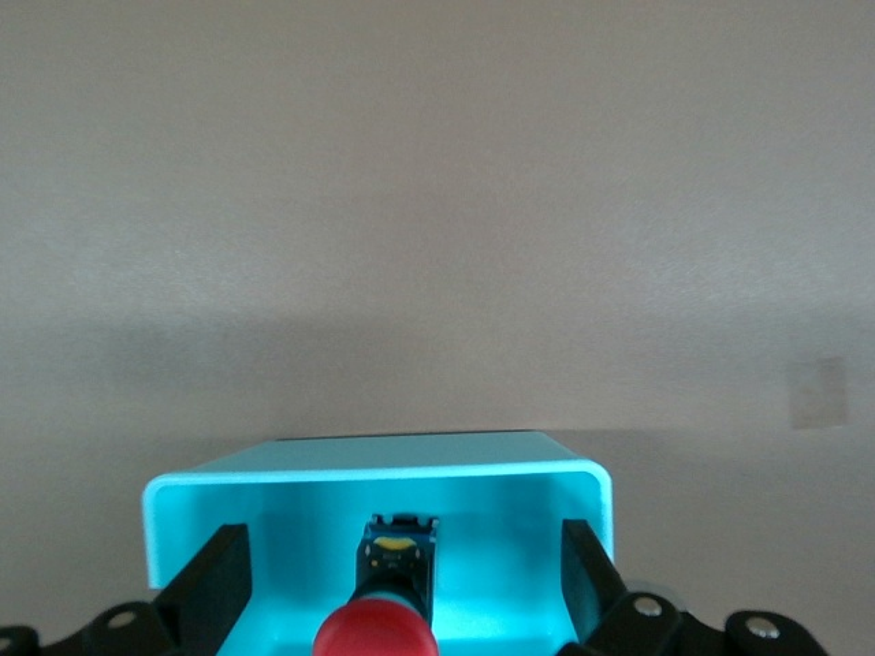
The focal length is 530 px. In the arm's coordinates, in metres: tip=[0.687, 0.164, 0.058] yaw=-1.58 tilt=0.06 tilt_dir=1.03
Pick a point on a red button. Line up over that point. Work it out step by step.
Red button: at (379, 636)
Going straight down, the gripper lands at: (426, 466)
Offset right in the picture ~ -0.008 m
Offset up in the picture ~ -0.025 m
Picture right, in the arm's axes = (cos(yaw), sin(yaw)) = (cos(-1.58), sin(-1.58)) = (-0.009, -1.000)
Picture up, in the arm's axes = (-sin(yaw), cos(yaw)) = (1.000, -0.009)
Move = offset right * picture right + offset up * picture up = -0.008 * (-0.009, -1.000) + (-0.025) * (1.000, -0.009) = (-0.025, 0.008) m
Goal = tip + move = (0.687, 0.164) + (-0.025, 0.008) = (0.662, 0.172) m
Distance to move = sqrt((-0.025)**2 + 0.008**2) = 0.026 m
Lined up before moving (within 0.02 m)? 0.026 >= 0.02, so no
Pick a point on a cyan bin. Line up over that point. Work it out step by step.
Cyan bin: at (376, 472)
Going straight down, the gripper lands at: (426, 466)
Offset right in the picture ~ -0.009 m
Offset up in the picture ~ 0.019 m
Picture right, in the arm's axes = (cos(yaw), sin(yaw)) = (cos(-1.58), sin(-1.58)) = (-0.009, -1.000)
Picture up, in the arm's axes = (-sin(yaw), cos(yaw)) = (1.000, -0.009)
Move = offset right * picture right + offset up * picture up = -0.009 * (-0.009, -1.000) + 0.019 * (1.000, -0.009) = (0.019, 0.009) m
Goal = tip + move = (0.687, 0.164) + (0.019, 0.009) = (0.706, 0.173) m
Distance to move = sqrt(0.019**2 + 0.009**2) = 0.021 m
Lined up before moving (within 0.02 m)? 0.021 >= 0.02, so no
